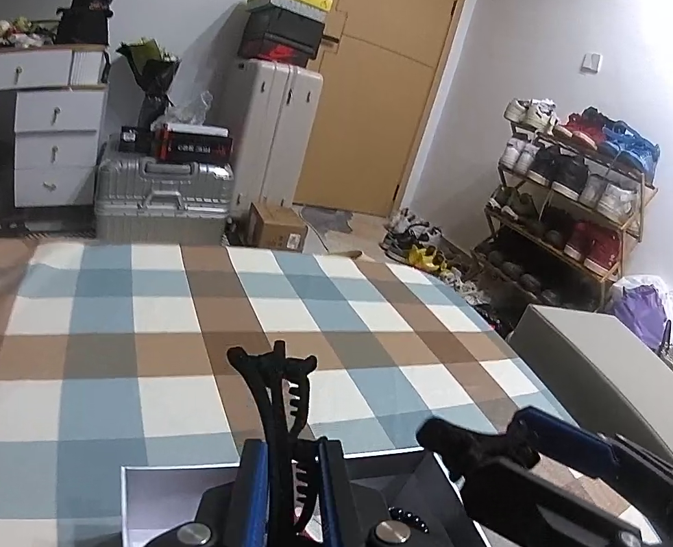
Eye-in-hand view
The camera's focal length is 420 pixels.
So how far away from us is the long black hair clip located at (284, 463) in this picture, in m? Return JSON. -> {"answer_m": 0.109}
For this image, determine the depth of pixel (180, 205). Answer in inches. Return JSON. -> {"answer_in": 53.2}
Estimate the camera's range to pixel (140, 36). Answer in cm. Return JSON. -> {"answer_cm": 155.1}
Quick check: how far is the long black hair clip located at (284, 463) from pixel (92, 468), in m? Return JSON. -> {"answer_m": 0.184}
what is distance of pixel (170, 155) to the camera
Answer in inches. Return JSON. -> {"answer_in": 50.4}
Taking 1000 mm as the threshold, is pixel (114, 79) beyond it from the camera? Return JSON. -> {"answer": true}
